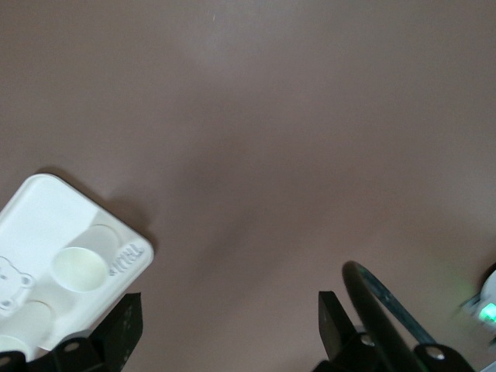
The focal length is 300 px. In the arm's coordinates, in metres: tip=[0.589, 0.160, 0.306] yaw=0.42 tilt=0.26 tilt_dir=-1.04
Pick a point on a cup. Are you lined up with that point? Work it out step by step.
Cup: at (81, 263)
Going straight down, the gripper lands at: (233, 152)
Gap right in the picture ~ -0.220 m
Gap up in the picture ~ -0.139 m
Picture right, in the arm's axes = (cos(yaw), sin(yaw)) = (cos(0.42), sin(0.42)) = (0.913, 0.408)
Picture up, in the arm's axes = (-sin(yaw), cos(yaw)) = (-0.408, 0.913)
Move = gap right * picture right + gap up * picture up = -0.220 * (0.913, 0.408) + (-0.139) * (-0.408, 0.913) = (-0.144, -0.217) m
Target = tip + move = (0.589, 0.160) + (-0.144, -0.217) = (0.445, -0.057) m
Distance to move = sqrt((-0.144)**2 + (-0.217)**2) = 0.260 m
Lined up (within 0.02 m)? 0.260 >= 0.02, so no
